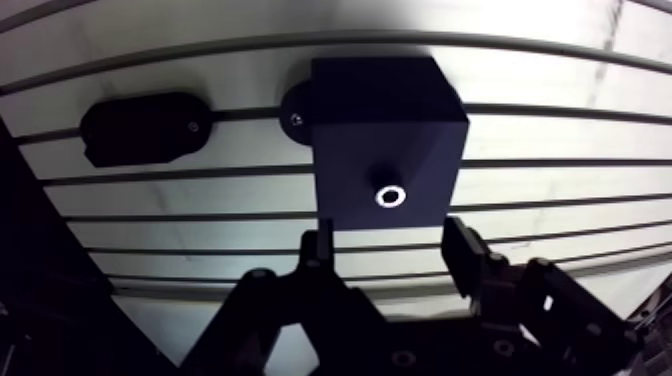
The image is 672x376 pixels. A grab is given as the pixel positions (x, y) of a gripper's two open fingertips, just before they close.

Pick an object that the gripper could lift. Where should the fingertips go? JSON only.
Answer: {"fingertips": [[116, 85], [150, 167]]}

